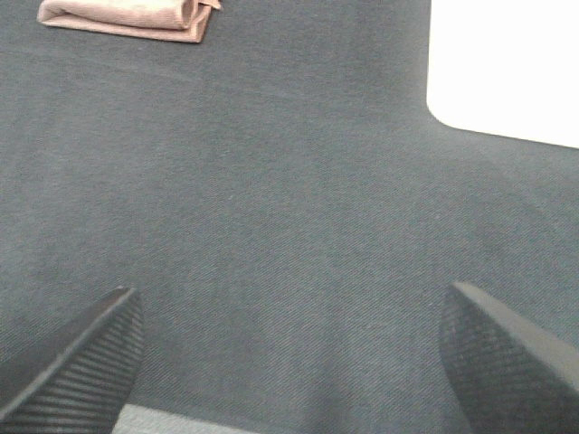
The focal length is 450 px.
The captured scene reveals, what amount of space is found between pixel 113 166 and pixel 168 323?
0.156 metres

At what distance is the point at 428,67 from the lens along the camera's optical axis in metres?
0.477

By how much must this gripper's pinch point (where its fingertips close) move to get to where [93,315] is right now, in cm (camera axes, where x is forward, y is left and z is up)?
(-2.2, 4.3, 0.7)

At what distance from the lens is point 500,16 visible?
503 mm

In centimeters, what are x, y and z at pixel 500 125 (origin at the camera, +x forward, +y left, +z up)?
(42.4, -19.6, 7.1)

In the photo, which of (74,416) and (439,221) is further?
(439,221)

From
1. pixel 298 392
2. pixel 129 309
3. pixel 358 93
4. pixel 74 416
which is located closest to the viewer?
pixel 74 416

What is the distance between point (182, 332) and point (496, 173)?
30.3cm

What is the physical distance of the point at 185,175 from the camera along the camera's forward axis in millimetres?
406

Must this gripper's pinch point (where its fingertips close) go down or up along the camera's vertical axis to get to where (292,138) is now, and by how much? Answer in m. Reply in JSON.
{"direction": "up", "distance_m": 0.091}

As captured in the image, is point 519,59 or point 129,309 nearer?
point 129,309

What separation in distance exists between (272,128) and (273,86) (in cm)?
5.5

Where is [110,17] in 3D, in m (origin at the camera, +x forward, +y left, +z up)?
(0.477, 0.187, 0.192)

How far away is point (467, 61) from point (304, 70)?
0.168 meters

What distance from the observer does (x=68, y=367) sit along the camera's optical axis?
82 mm

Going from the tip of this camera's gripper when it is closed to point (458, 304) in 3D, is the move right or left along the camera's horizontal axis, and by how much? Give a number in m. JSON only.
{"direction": "right", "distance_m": 0.040}

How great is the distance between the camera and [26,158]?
411 millimetres

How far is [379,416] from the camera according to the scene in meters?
0.309

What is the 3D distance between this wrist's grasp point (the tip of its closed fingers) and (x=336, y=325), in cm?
23.0

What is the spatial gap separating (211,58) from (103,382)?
43.1 centimetres

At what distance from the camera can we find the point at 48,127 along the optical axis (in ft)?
1.411

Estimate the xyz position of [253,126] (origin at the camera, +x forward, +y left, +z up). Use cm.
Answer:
(43.6, 3.5, 7.3)

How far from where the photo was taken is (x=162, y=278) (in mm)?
356

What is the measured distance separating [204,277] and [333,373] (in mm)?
122

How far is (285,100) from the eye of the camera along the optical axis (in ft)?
1.487

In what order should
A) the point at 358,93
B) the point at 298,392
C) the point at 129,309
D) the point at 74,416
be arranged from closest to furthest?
1. the point at 74,416
2. the point at 129,309
3. the point at 298,392
4. the point at 358,93
